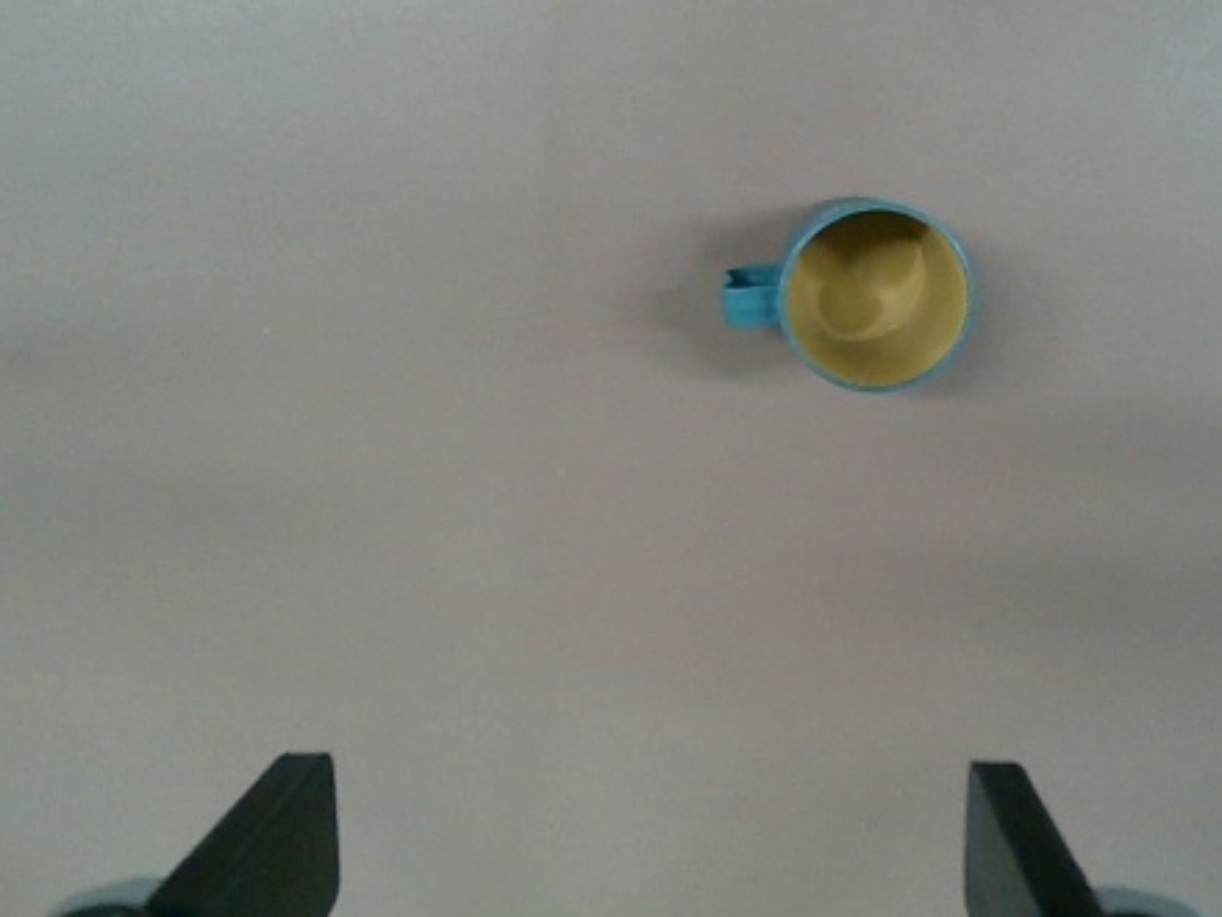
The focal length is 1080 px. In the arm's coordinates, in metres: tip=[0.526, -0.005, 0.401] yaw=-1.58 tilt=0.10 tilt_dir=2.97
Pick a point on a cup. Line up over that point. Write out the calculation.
Cup: pixel (870, 293)
Spot straight below the gripper: (715, 341)
Offset right in the image ≈ 0.079 m
Offset up in the image ≈ 0.025 m
Image right, in the arm's axes = (cos(yaw), sin(yaw)) = (cos(-1.58), sin(-1.58)) = (-0.009, -1.000)
Image up, in the arm's axes = (-sin(yaw), cos(yaw)) = (1.000, -0.009)
Move = offset right · image right + offset up · image up = 0.079 · (-0.009, -1.000) + 0.025 · (1.000, -0.009) = (0.024, -0.079) m
Target = tip + move = (0.526, -0.005) + (0.024, -0.079) = (0.550, -0.084) m
Distance to move = √(0.024² + (-0.079)²) = 0.083 m
Lined up before the move (within 0.02 m)? 0.083 ≥ 0.02, so no
